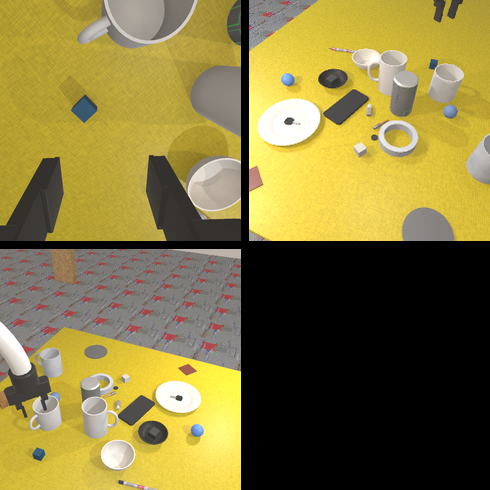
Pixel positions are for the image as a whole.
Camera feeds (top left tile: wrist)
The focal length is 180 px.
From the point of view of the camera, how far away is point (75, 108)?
0.811 feet

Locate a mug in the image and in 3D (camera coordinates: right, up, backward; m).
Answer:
(139, 21), at (0.024, 0.129, -0.242)

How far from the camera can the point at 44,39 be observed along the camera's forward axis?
0.782 feet

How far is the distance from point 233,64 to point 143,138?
0.170 meters

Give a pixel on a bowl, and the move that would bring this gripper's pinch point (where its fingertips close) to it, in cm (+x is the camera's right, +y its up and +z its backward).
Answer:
[217,183], offset (18.2, -8.4, -24.4)

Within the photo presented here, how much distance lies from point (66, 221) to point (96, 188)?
0.092m

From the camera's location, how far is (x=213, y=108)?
0.232 m

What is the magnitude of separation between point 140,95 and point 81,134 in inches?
4.35

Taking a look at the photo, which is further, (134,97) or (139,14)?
(134,97)

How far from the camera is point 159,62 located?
26.6 centimetres

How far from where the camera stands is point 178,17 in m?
0.193

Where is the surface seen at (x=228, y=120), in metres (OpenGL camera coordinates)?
(0.118, 0.000, -0.209)

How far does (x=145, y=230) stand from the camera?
369mm

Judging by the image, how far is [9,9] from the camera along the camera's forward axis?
22.3cm

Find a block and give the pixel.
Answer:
(84, 108)

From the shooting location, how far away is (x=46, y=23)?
0.233 metres

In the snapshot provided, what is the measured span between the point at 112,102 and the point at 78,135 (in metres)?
0.075

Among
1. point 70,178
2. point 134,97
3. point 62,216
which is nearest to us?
point 134,97

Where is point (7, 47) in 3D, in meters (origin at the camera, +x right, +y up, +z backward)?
(-0.151, 0.097, -0.236)

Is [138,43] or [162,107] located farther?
[162,107]
